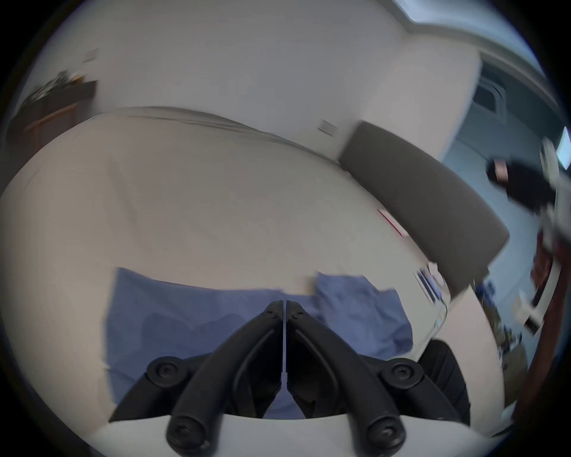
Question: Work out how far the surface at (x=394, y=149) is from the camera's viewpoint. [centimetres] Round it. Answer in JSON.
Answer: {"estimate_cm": 100}

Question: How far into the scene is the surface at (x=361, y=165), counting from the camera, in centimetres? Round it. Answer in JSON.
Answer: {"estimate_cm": 128}

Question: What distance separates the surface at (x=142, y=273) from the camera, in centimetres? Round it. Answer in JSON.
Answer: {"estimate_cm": 16}

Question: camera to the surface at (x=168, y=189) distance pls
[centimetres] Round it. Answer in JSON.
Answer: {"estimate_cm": 29}

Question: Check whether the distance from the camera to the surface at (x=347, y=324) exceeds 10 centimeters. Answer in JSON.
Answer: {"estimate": true}

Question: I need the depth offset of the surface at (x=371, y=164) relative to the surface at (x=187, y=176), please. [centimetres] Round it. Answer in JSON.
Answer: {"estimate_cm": 84}

